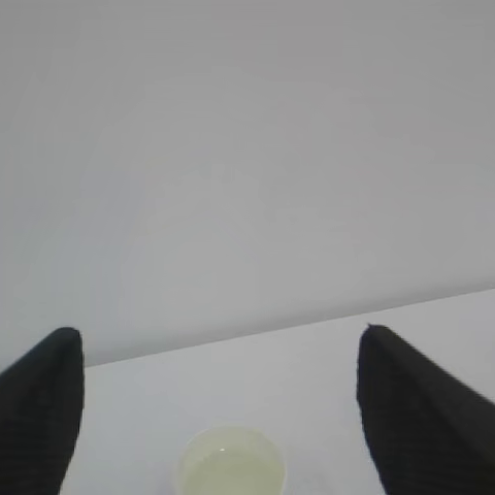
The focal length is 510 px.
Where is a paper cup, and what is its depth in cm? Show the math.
Location: (231, 462)
Endpoints: (180, 461), (283, 461)
Apparent size = 283 - 180 = 103 px
Real size ≈ 6.5 cm
Depth = focal length * real size / apparent size = 510 * 6.5 / 103 = 32.2 cm
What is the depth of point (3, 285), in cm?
49.7
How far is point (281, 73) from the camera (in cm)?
46.1
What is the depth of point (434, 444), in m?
0.081
